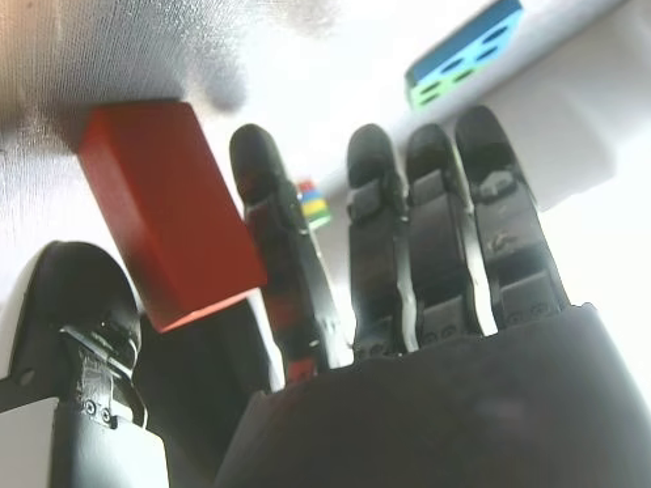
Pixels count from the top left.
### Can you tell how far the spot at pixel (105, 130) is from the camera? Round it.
Approximately 5 inches.

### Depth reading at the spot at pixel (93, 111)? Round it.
Approximately 5 inches.

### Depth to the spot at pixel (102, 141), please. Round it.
Approximately 5 inches.

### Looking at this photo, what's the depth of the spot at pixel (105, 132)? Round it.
Approximately 5 inches.

